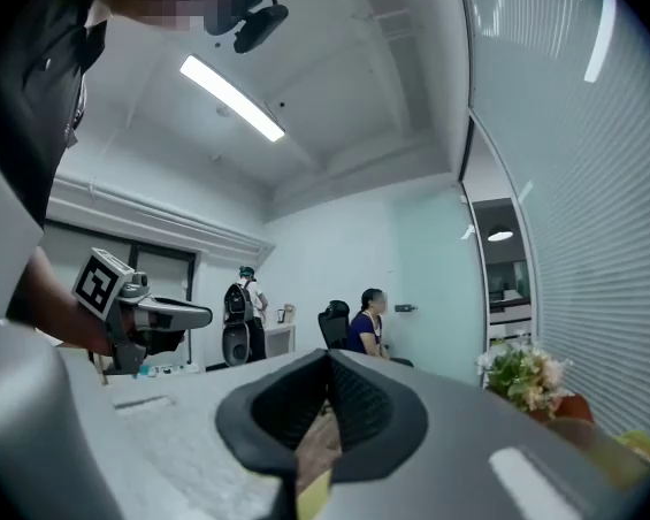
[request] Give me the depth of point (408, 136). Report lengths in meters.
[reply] 2.17
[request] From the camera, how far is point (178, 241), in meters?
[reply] 2.03
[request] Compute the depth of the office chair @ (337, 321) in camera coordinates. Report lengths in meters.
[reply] 1.62
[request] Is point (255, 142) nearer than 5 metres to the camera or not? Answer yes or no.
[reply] Yes.
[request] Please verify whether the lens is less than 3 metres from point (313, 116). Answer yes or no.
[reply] Yes.
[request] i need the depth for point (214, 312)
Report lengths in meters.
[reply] 2.47
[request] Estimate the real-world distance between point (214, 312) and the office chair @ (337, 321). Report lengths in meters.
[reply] 2.10
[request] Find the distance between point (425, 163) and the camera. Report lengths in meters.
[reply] 1.97
